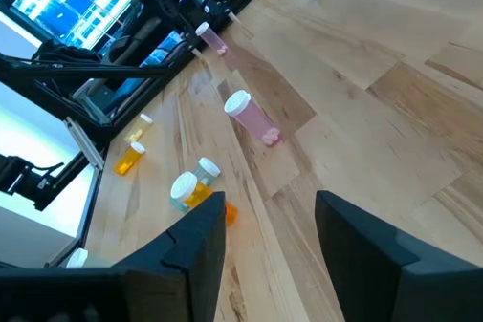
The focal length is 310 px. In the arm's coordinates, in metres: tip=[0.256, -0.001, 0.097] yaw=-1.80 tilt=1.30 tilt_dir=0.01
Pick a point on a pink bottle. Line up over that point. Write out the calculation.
Pink bottle: pixel (243, 108)
Going straight down, the gripper lands at: (399, 304)
Gap right in the image: about -0.057 m
Gap up in the image: about 0.169 m
Image right, in the arm's axes = (cos(yaw), sin(yaw)) = (cos(-1.80), sin(-1.80)) = (-0.227, -0.974)
Image up, in the arm's axes = (-sin(yaw), cos(yaw)) = (0.974, -0.227)
Move = gap right * image right + gap up * image up = -0.057 * (-0.227, -0.974) + 0.169 * (0.974, -0.227) = (0.178, 0.017) m
New position = tip + move = (0.256, -0.001) + (0.178, 0.017) = (0.434, 0.016) m
Distance to move = sqrt(0.178^2 + 0.017^2) = 0.179 m
Lined up before moving (within 0.02 m)? 0.179 >= 0.02, so no
